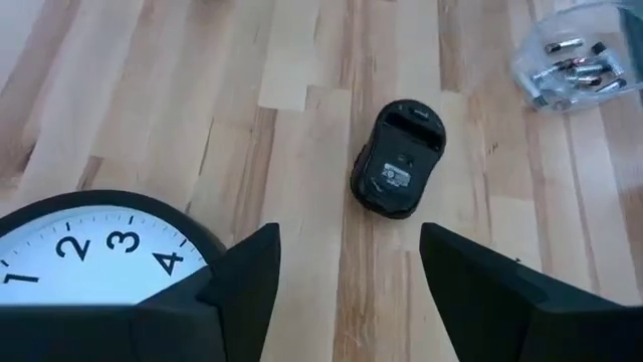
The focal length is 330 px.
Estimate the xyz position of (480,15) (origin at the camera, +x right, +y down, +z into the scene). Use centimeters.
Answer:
(18.4, -19.8, 37.8)

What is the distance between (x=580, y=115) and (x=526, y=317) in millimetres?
384

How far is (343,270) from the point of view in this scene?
26.6cm

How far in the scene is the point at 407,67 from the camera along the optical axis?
34.2 cm

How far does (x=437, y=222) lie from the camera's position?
0.29m

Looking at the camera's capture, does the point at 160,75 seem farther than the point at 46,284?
Yes

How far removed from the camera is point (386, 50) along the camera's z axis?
13.62 inches

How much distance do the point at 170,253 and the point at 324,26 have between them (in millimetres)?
271

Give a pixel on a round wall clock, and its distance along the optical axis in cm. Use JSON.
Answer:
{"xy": [90, 250], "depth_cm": 23.1}

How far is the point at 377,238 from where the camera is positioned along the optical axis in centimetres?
27.8

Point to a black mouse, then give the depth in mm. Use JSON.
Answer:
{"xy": [398, 156], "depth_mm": 266}

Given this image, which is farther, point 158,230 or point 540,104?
point 540,104

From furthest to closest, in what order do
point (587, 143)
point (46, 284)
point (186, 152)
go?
point (587, 143) → point (186, 152) → point (46, 284)

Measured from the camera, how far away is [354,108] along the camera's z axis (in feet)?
1.04

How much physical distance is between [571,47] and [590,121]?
0.09 meters

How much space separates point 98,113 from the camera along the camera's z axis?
0.29 m

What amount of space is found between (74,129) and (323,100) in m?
0.22

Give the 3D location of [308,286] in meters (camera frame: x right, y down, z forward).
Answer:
(-0.012, 0.081, 0.259)

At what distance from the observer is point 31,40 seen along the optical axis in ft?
0.99
